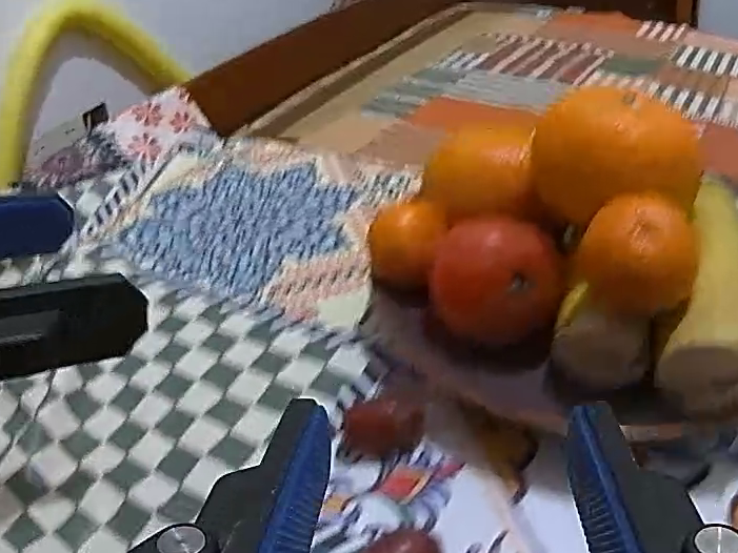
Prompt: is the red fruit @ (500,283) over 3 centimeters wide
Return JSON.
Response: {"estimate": true}

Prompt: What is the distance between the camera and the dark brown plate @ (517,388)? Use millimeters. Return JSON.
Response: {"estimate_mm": 221}

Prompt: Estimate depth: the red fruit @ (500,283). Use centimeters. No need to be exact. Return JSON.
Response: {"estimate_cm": 22}

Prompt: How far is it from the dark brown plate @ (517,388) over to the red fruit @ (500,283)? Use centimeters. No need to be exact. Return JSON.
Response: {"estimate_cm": 4}

